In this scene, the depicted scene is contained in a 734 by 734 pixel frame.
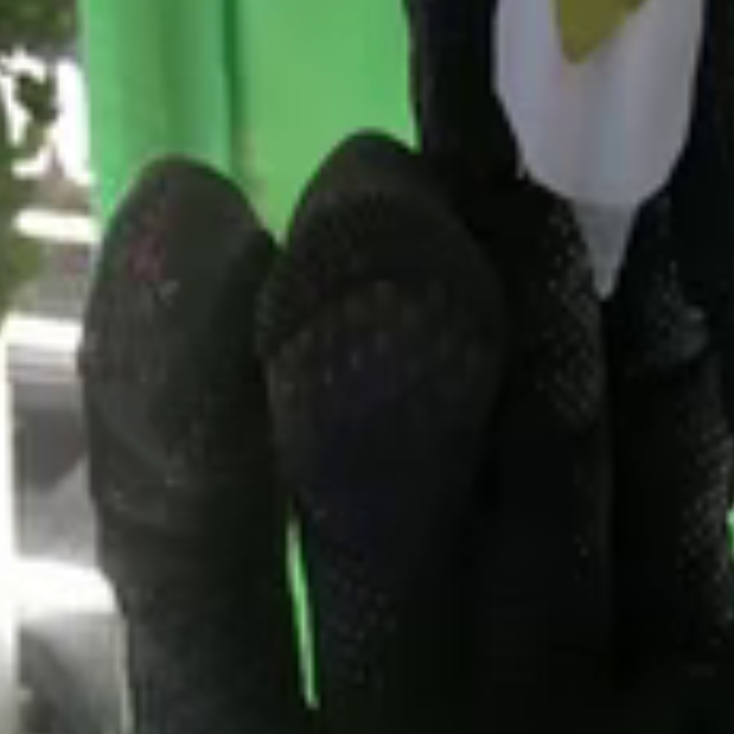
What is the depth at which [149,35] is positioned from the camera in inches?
47.97

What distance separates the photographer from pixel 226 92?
3.989ft

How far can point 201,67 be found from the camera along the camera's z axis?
121.8cm

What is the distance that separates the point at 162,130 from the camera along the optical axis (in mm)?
1235

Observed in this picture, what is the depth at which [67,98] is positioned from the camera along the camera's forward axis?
9.812ft

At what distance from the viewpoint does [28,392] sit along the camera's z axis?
11.522 ft

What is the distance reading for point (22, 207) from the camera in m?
3.042
